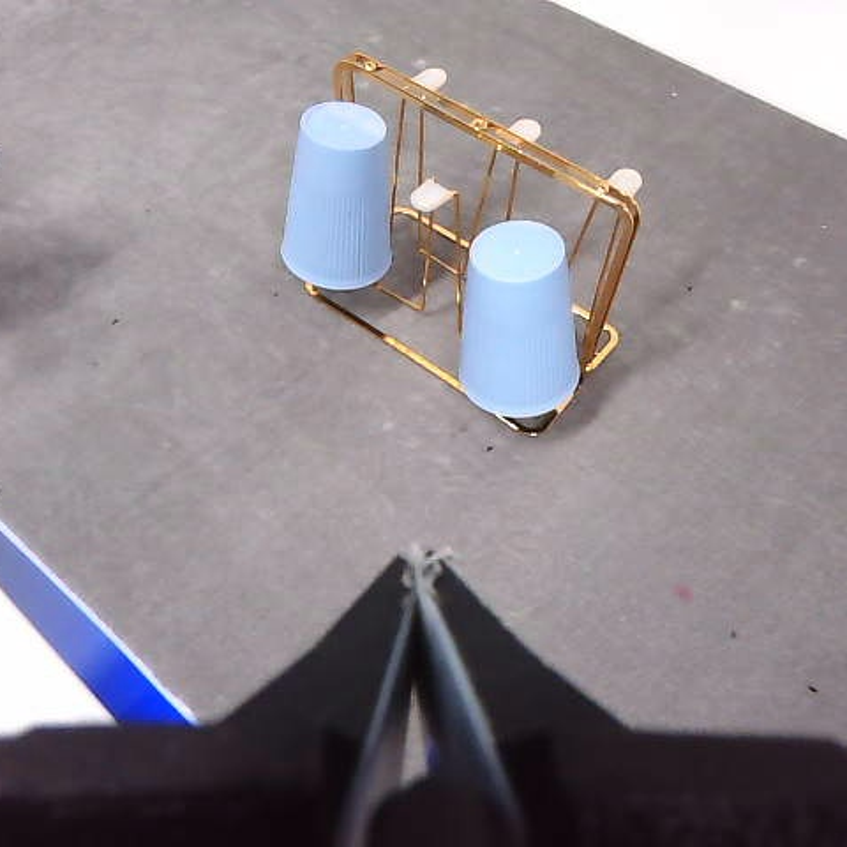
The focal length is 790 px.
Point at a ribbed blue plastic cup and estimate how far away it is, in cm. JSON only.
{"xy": [337, 228], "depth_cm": 51.9}
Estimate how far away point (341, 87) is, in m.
0.564
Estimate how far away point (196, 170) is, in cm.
69.7
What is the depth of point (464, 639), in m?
0.099
